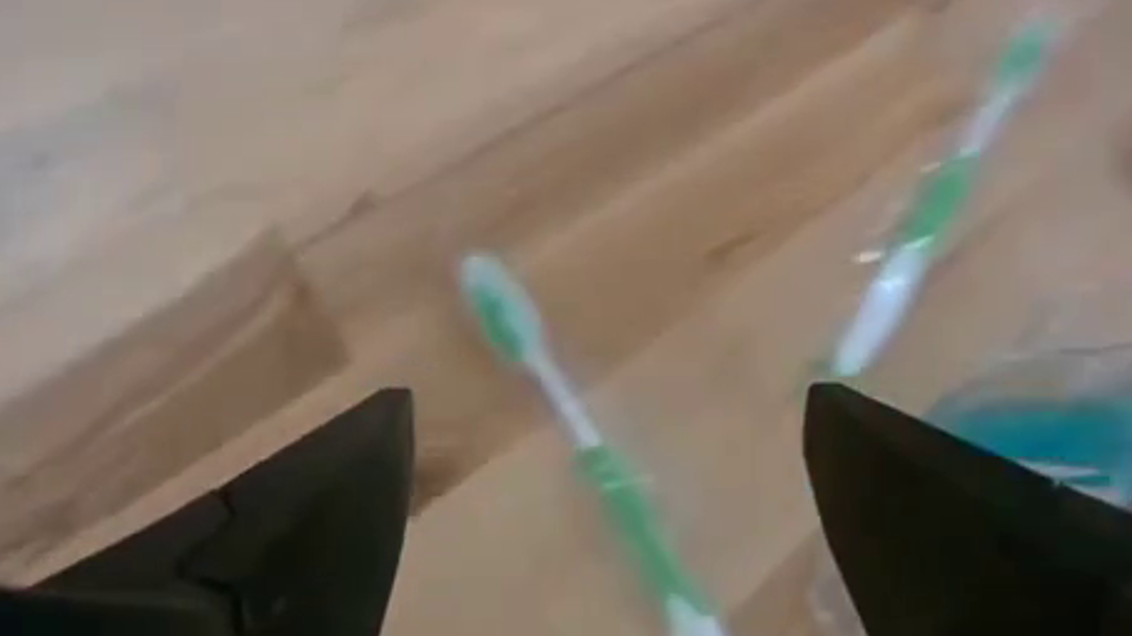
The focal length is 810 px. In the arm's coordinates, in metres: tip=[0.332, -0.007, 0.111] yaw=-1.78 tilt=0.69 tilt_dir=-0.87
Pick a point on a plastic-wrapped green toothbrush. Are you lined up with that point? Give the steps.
Plastic-wrapped green toothbrush: pixel (504, 308)
Where the gripper would land if lowered vertically: (384, 418)
Gap right in the image ≈ 0.033 m
Gap up in the image ≈ 0.031 m
Image right, in the arm's axes = (cos(yaw), sin(yaw)) = (cos(-1.78), sin(-1.78)) = (-0.208, -0.978)
Image up, in the arm's axes = (-sin(yaw), cos(yaw)) = (0.978, -0.208)
Move = gap right * image right + gap up * image up = 0.033 * (-0.208, -0.978) + 0.031 * (0.978, -0.208) = (0.023, -0.039) m
Target = tip + move = (0.332, -0.007) + (0.023, -0.039) = (0.355, -0.046) m
Distance to move = sqrt(0.023^2 + (-0.039)^2) = 0.045 m
Lined up (within 0.02 m)? 0.045 >= 0.02, so no
